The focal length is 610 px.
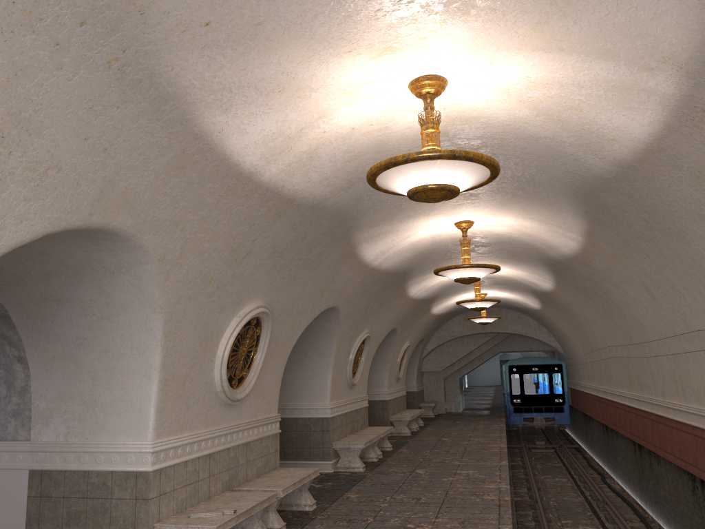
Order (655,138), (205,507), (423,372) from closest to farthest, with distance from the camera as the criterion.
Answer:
(655,138) < (205,507) < (423,372)

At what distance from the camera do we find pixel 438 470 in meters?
11.0

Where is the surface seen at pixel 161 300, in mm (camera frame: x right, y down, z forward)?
(-1666, 315, 5323)

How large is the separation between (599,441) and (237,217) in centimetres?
1516

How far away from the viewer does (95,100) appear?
3.45 metres

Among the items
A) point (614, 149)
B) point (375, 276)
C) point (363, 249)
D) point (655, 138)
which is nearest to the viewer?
point (655, 138)

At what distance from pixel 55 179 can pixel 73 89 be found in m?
0.61

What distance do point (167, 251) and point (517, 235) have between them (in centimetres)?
651

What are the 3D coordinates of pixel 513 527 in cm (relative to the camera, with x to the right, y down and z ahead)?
(289, 470, 1092)

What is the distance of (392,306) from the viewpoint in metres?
13.7

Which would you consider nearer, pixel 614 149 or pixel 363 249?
pixel 614 149

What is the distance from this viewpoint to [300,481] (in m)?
7.60

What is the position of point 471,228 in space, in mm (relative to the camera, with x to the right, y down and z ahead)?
(1906, -580, 9799)

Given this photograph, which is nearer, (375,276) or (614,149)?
(614,149)

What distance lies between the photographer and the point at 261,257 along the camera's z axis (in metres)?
6.60

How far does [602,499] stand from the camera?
40.1ft

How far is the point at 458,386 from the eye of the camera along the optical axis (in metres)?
25.4

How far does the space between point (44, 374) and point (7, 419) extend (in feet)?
1.99

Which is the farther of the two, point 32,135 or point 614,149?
point 614,149

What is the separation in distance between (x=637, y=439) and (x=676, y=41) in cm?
1013

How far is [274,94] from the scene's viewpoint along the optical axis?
437 cm

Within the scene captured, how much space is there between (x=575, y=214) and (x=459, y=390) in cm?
1875

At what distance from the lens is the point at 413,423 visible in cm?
1809
